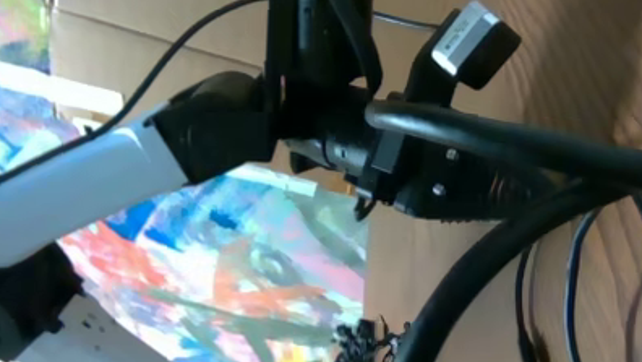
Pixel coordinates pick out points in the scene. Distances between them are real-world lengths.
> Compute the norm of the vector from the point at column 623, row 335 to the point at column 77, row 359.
Roughly 41.9 cm
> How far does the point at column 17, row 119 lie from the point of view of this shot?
Roughly 101.8 cm
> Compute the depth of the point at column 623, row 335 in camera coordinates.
Roughly 21.7 cm
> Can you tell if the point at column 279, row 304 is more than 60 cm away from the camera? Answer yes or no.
Yes
